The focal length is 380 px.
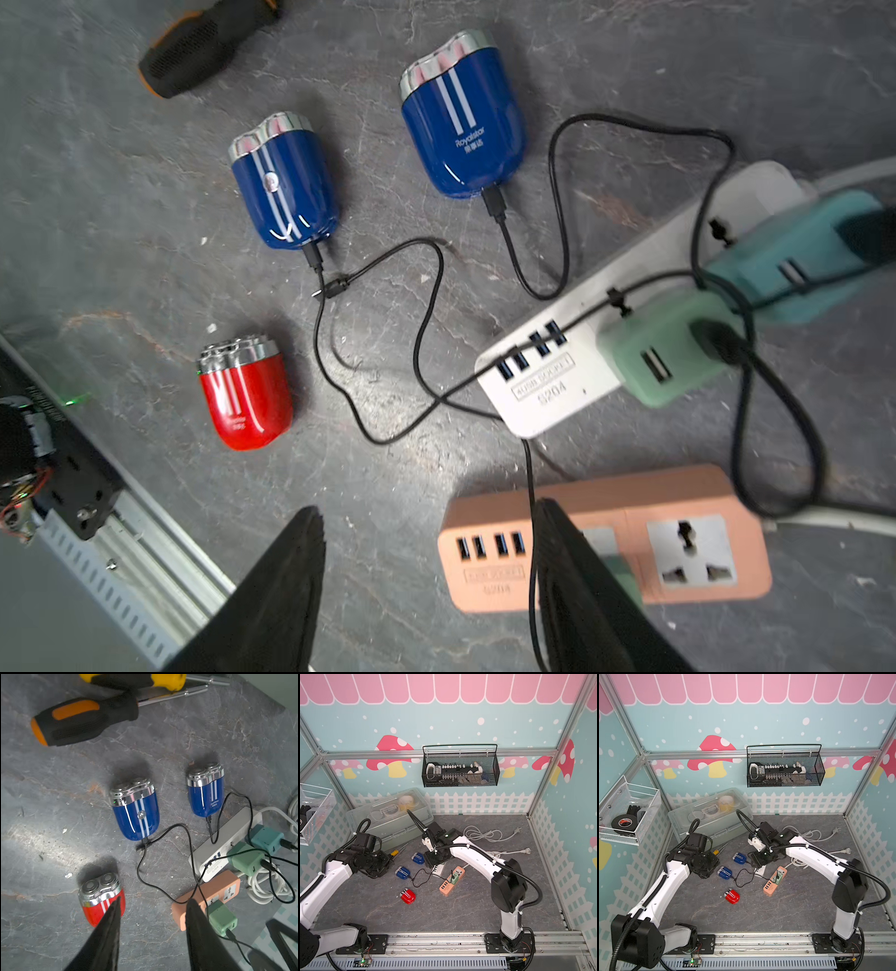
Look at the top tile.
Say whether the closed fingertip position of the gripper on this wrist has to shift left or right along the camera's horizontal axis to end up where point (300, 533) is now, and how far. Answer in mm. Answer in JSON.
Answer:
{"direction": "left", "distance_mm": 27}

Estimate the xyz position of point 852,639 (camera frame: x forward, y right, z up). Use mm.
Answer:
(216, 211, -148)

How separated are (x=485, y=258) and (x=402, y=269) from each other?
2.06 inches

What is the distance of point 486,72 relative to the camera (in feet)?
0.595

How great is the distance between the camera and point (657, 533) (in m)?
0.197

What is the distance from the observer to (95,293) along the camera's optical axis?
28.8 cm

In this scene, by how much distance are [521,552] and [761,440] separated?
5.45 inches

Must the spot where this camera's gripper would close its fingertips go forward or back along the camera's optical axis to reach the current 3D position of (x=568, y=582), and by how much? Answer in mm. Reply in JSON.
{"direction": "back", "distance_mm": 18}

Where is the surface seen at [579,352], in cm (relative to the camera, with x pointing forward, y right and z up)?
(19.1, 6.4, -0.7)

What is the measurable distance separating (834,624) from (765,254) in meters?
0.212

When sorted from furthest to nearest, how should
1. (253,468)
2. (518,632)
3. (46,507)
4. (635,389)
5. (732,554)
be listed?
(46,507), (253,468), (518,632), (732,554), (635,389)

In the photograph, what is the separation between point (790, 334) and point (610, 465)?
4.26 inches

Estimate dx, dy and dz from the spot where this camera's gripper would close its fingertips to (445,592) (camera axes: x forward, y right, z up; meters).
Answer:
(0.163, 0.003, -0.113)

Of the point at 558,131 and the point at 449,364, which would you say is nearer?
the point at 558,131

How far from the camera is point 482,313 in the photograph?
0.751ft

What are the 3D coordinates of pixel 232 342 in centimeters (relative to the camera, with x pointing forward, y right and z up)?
(23.3, -13.9, -0.4)

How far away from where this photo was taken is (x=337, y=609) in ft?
0.916

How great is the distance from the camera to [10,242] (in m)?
0.302

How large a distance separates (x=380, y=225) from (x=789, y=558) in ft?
0.937

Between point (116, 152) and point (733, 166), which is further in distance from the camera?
point (116, 152)

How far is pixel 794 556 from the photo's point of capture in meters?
0.216

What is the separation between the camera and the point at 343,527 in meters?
0.269

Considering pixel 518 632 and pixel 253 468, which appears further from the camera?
pixel 253 468

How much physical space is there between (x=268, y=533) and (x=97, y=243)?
253mm

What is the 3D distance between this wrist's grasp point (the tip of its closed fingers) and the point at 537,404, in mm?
116

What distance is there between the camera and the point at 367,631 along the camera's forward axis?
27.6cm

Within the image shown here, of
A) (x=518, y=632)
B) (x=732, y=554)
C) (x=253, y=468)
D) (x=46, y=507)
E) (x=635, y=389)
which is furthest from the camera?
(x=46, y=507)
